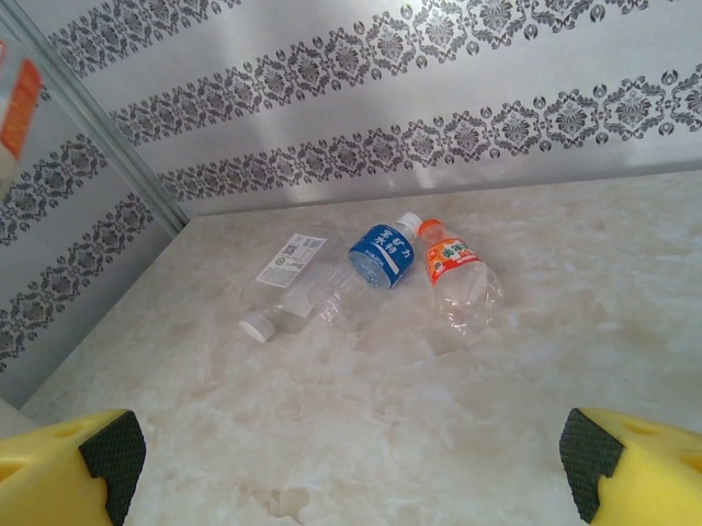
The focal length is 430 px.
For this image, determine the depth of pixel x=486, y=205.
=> 54 cm
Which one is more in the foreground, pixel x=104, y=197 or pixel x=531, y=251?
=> pixel x=531, y=251
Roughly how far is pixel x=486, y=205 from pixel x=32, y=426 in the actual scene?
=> 63 cm
